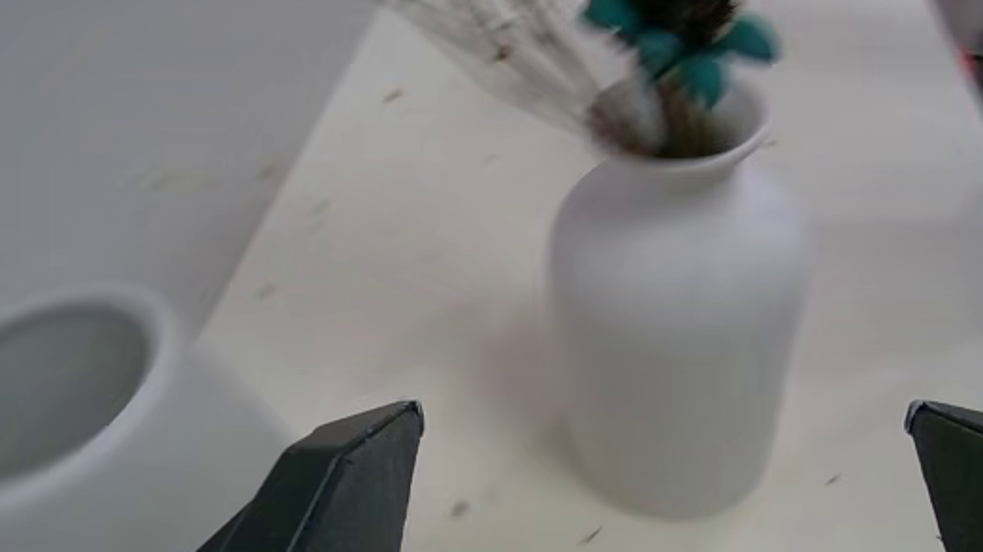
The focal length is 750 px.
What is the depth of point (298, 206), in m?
0.399
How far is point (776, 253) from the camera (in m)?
0.189
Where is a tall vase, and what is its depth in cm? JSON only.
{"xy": [676, 257], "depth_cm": 18.2}
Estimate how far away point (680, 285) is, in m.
0.184
